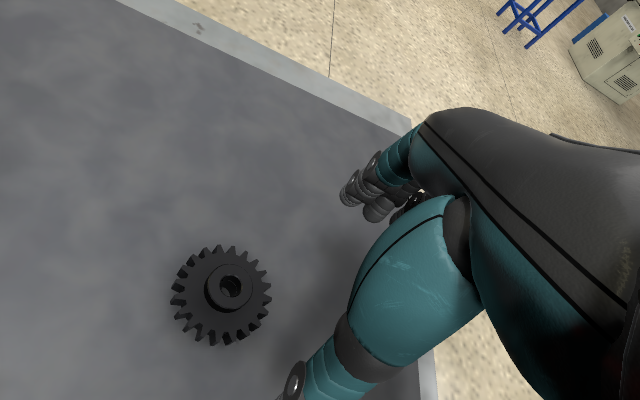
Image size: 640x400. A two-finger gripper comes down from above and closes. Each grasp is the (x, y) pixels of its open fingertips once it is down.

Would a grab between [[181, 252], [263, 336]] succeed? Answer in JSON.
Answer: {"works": true}

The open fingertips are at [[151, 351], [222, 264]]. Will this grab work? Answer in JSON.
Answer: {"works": false, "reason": "finger_hits_object"}

